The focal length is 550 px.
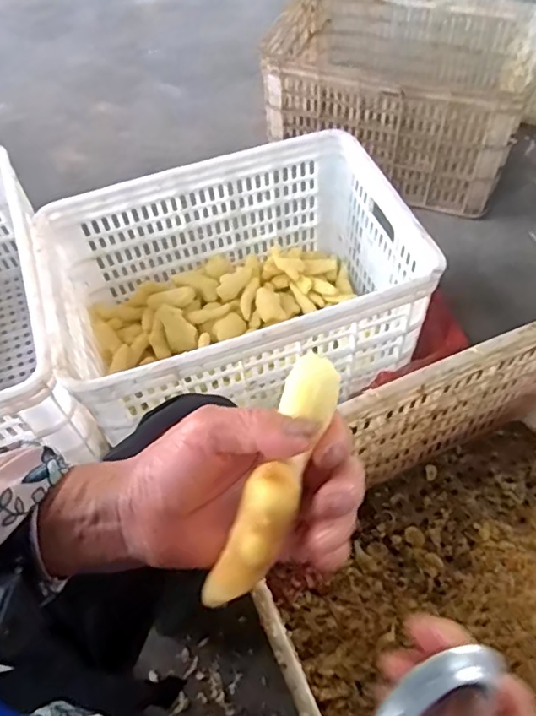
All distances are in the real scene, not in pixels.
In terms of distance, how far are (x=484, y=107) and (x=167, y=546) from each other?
963 millimetres

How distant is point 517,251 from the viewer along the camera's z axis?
1.065 metres

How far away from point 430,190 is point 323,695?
93.6cm

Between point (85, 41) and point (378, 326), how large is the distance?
1.431 meters

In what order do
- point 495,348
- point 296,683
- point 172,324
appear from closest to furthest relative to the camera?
point 296,683
point 495,348
point 172,324

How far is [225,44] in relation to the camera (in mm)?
1576

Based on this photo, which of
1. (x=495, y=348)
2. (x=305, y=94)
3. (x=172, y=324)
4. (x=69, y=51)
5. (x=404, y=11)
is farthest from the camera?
(x=69, y=51)

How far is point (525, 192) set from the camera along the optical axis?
3.930 feet

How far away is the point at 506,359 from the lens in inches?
26.78

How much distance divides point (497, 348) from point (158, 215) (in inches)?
22.41

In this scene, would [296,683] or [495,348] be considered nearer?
[296,683]

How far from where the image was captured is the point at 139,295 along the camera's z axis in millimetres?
1003

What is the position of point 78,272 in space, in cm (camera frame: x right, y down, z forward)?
(-32.3, -14.6, 93.1)

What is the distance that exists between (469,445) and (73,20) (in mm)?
1707

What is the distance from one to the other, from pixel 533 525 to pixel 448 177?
68.7cm

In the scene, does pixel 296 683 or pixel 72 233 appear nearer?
pixel 296 683

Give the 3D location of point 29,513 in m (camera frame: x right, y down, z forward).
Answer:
(-0.119, 0.077, 0.275)

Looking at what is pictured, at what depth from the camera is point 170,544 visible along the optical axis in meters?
0.270

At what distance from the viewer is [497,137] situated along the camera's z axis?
993 millimetres

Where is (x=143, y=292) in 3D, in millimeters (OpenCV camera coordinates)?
(-229, -120, 1004)

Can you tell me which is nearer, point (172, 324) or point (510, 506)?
point (510, 506)

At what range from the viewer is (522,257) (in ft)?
3.442

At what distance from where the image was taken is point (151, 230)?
3.030 feet
